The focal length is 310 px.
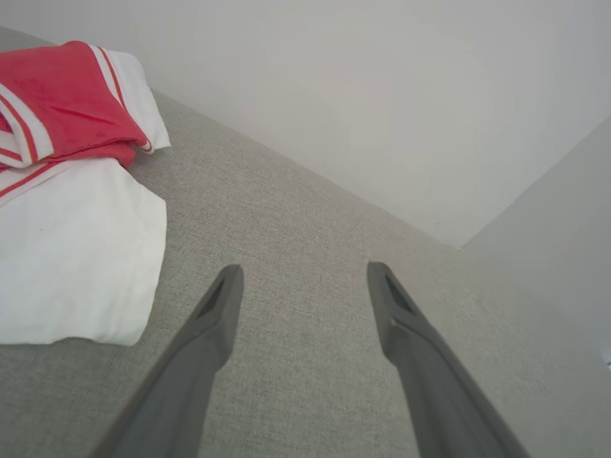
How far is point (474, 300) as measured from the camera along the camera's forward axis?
37.0 centimetres

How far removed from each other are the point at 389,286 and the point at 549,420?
0.33 metres

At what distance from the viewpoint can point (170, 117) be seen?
36.1cm

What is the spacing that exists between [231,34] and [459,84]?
1.339 ft

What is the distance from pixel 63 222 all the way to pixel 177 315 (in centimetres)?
8.6

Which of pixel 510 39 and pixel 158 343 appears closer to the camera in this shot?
pixel 158 343

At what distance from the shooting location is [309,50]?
0.52m

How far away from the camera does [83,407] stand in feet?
0.49

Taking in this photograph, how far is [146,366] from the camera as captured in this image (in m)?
0.17

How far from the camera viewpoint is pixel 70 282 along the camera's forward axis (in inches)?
6.81

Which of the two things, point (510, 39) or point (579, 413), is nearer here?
point (579, 413)

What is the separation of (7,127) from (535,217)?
3.021 ft

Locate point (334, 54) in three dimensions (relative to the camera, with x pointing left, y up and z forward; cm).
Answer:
(-4.9, 29.9, 52.3)

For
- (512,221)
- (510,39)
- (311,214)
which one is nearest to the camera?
(311,214)

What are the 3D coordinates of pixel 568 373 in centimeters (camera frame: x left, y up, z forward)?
(-31.3, -17.3, 36.0)

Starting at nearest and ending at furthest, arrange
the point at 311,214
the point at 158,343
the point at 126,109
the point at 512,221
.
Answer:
the point at 158,343
the point at 126,109
the point at 311,214
the point at 512,221

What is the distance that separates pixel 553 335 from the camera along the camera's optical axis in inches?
16.17

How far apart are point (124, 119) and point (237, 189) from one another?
4.41 inches

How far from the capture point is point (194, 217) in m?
0.26

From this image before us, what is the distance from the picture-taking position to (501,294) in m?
0.42

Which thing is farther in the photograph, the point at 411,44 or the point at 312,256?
the point at 411,44

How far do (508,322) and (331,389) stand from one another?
281 millimetres

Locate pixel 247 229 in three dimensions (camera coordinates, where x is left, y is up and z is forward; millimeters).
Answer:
(50, -1, 274)
